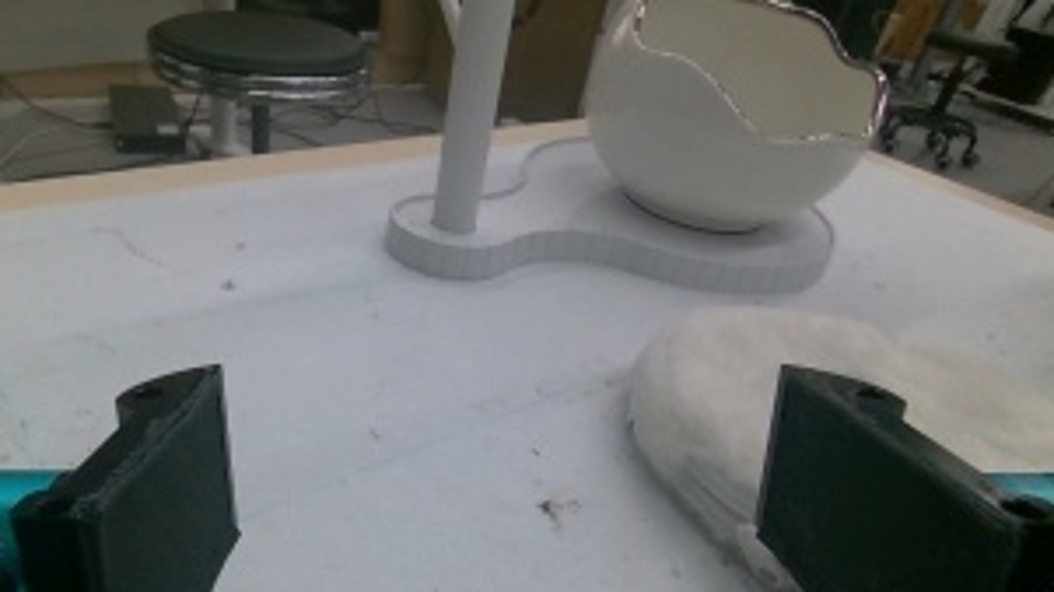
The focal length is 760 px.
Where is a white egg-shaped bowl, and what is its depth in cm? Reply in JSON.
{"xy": [754, 148], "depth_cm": 32.2}
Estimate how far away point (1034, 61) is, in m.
3.422
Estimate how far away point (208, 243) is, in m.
0.324
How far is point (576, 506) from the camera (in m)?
0.226
